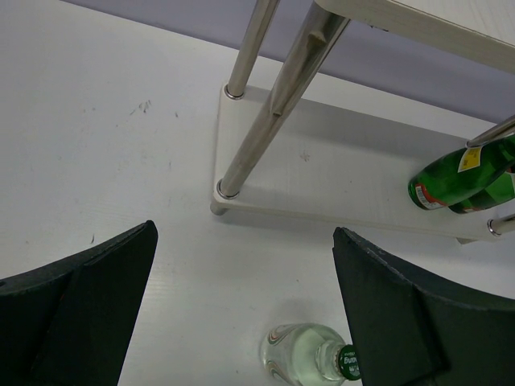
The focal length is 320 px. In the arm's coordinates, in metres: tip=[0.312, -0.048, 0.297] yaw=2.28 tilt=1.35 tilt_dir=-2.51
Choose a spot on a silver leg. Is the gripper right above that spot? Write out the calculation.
Silver leg: pixel (323, 27)
Going straight down, the gripper lands at: (180, 303)
Offset right in the picture ≈ 0.034 m
Offset up in the picture ≈ 0.117 m
Picture right, in the arm's axes = (cos(yaw), sin(yaw)) = (cos(2.28), sin(2.28)) = (-0.651, 0.759)
Picture up, in the arm's axes = (-sin(yaw), cos(yaw)) = (-0.759, -0.651)
Move = offset right · picture right + offset up · picture up = 0.034 · (-0.651, 0.759) + 0.117 · (-0.759, -0.651) = (-0.111, -0.050) m
Goal = tip + move = (0.312, -0.048) + (-0.111, -0.050) = (0.201, -0.098) m
Length of the move = √((-0.111)² + (-0.050)²) = 0.122 m
Lined up (within 0.02 m)? 0.122 ≥ 0.02, so no
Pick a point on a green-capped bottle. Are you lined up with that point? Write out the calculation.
Green-capped bottle: pixel (463, 172)
Going straight down, the gripper lands at: (180, 303)
Offset right in the picture ≈ 0.332 m
Offset up in the picture ≈ 0.161 m
Picture right, in the arm's axes = (cos(yaw), sin(yaw)) = (cos(2.28), sin(2.28)) = (-0.651, 0.759)
Picture up, in the arm's axes = (-sin(yaw), cos(yaw)) = (-0.759, -0.651)
Move = offset right · picture right + offset up · picture up = 0.332 · (-0.651, 0.759) + 0.161 · (-0.759, -0.651) = (-0.338, 0.147) m
Goal = tip + move = (0.312, -0.048) + (-0.338, 0.147) = (-0.026, 0.099) m
Length of the move = √((-0.338)² + 0.147²) = 0.369 m
Lined up (within 0.02 m)? 0.369 ≥ 0.02, so no
